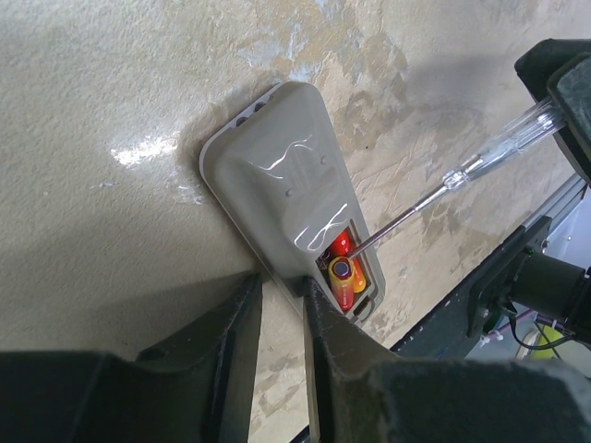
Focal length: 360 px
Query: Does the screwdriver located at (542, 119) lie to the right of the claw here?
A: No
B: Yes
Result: B
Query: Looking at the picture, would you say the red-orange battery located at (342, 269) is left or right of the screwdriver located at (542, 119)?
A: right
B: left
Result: B
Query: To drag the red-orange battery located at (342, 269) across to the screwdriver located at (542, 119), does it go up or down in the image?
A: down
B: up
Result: B
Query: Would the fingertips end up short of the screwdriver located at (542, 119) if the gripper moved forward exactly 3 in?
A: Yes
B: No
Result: B
